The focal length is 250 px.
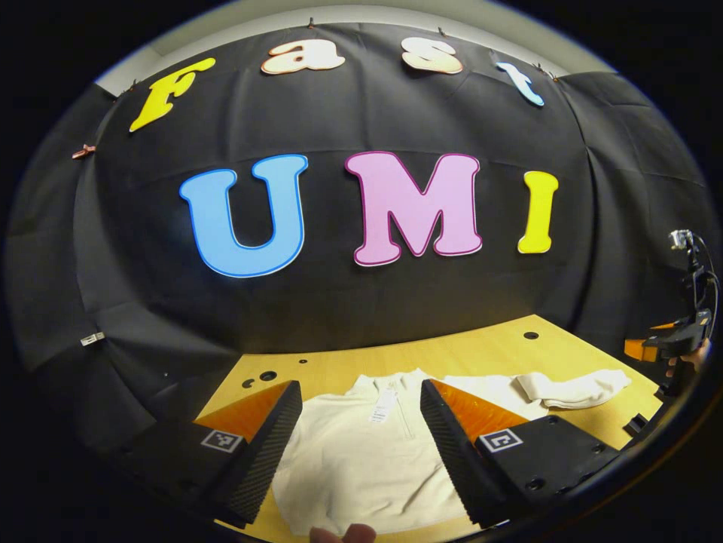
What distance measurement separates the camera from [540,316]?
0.754 m

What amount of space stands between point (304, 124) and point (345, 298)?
20.93 inches

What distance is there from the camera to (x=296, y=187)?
52.2cm

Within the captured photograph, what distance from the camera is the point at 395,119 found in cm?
50.2

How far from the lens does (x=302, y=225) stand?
55.7cm

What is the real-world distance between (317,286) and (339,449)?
0.453m

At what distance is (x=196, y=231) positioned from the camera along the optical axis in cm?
50.9

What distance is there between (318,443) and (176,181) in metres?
0.776

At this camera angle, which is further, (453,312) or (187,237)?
(453,312)

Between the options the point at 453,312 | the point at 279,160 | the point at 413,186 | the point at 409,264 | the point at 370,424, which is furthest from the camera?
the point at 453,312

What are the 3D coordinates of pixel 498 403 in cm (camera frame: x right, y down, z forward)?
(29.4, 31.6, 38.0)

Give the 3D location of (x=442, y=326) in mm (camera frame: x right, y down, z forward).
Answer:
(260, 201, 724)

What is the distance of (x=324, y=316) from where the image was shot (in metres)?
0.673

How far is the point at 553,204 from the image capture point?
59.6 cm

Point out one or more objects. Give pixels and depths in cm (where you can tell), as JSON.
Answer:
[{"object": "cream garment", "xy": [362, 461]}, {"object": "wooden table", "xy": [483, 351], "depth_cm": 61.8}]

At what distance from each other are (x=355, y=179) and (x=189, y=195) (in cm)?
43.0

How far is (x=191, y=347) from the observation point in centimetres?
63.8

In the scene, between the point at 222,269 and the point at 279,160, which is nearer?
the point at 279,160
